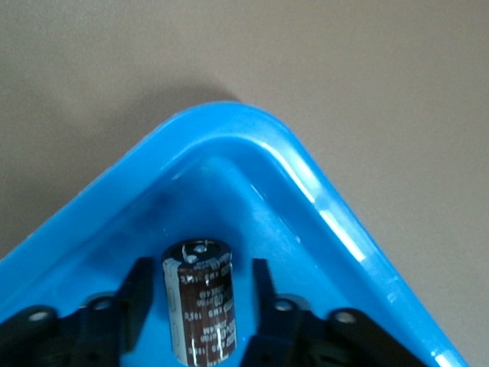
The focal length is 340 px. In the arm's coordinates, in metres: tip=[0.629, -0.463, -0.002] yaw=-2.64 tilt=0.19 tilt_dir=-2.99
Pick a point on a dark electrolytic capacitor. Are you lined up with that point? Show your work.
Dark electrolytic capacitor: at (200, 300)
Where the gripper would land: (201, 288)
Offset right in the image: about -0.003 m
Offset up in the image: about 0.012 m (measured parallel to the ground, though from here the point appears below the landing spot)
Image right, in the arm's axes = (cos(yaw), sin(yaw)) = (cos(-2.64), sin(-2.64)) = (-0.877, -0.481)
Image up, in the arm's axes = (-sin(yaw), cos(yaw)) = (0.481, -0.877)
Move = offset right * image right + offset up * image up = -0.003 * (-0.877, -0.481) + 0.012 * (0.481, -0.877) = (0.008, -0.009) m
Target = tip + move = (0.629, -0.463) + (0.008, -0.009) = (0.637, -0.472) m
Distance to move = sqrt(0.008^2 + (-0.009)^2) = 0.012 m
Lined up (within 0.02 m)? 0.012 < 0.02, so yes
